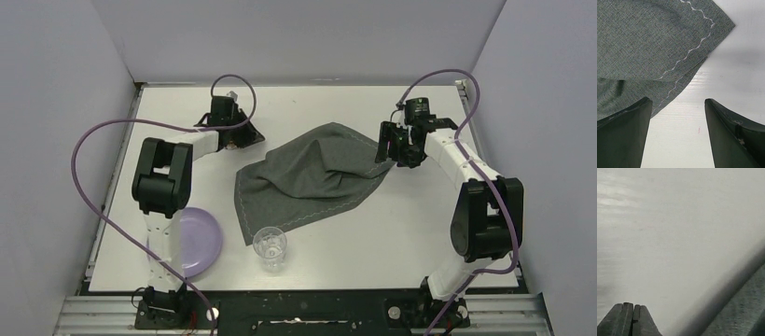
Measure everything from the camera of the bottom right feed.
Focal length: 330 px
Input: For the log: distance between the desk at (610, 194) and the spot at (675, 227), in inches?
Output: About 1.9 in.
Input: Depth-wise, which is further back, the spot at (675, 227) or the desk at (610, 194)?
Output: The spot at (675, 227).
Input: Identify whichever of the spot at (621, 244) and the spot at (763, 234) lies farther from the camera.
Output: The spot at (763, 234).
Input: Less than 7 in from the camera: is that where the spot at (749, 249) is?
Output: No.
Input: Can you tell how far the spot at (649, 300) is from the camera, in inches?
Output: About 7.3 in.
